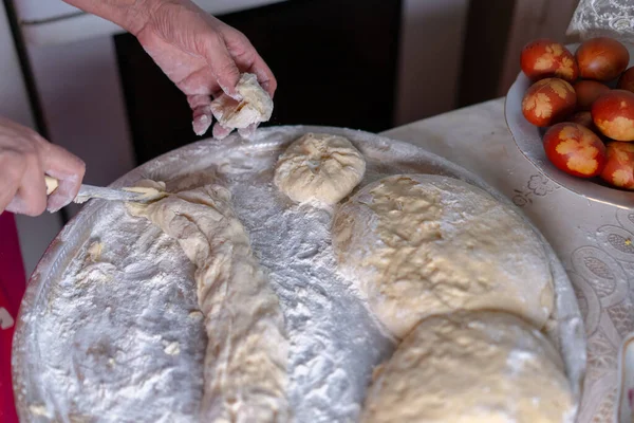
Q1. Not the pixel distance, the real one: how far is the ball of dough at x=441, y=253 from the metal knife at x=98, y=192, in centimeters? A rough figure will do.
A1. I get 32 centimeters.

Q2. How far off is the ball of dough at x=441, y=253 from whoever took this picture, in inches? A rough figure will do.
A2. That's 29 inches.

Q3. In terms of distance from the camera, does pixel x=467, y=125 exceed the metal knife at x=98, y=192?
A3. yep

